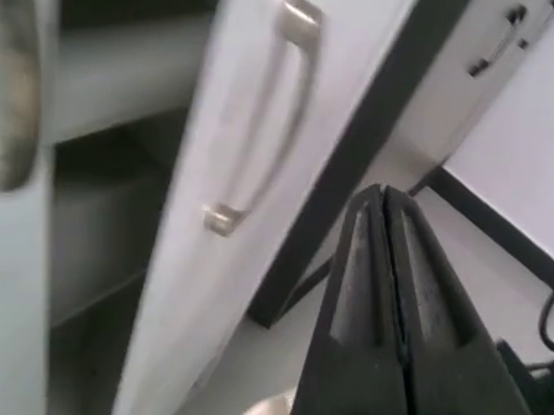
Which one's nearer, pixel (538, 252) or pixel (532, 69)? pixel (532, 69)
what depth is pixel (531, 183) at about 111.3 centimetres
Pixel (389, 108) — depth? about 43.8 centimetres
